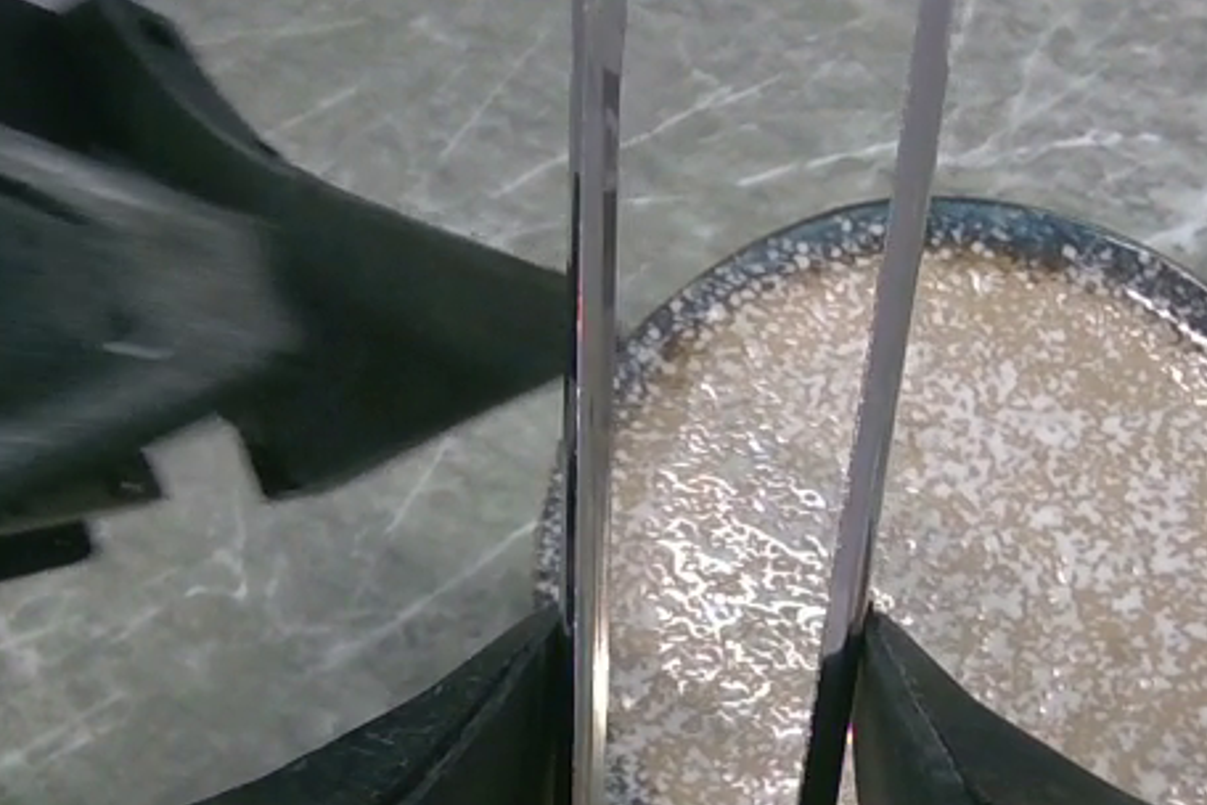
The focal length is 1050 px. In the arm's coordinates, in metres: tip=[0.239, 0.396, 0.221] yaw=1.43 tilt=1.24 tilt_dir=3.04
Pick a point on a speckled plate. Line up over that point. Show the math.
Speckled plate: at (1041, 538)
Where the gripper would land: (809, 785)
Gap right in the image ≈ 0.080 m
Gap up in the image ≈ 0.081 m
Image right, in the arm's axes = (cos(yaw), sin(yaw)) = (cos(1.43), sin(1.43)) = (0.140, 0.990)
Image up, in the arm's axes = (-sin(yaw), cos(yaw)) = (-0.990, 0.140)
Move = gap right × image right + gap up × image up = 0.080 × (0.140, 0.990) + 0.081 × (-0.990, 0.140) = (-0.069, 0.091) m
New position = tip + move = (0.239, 0.396) + (-0.069, 0.091) = (0.170, 0.487) m
Distance to move = √((-0.069)² + 0.091²) = 0.114 m
Already lined up (within 0.02 m)? 0.114 ≥ 0.02, so no
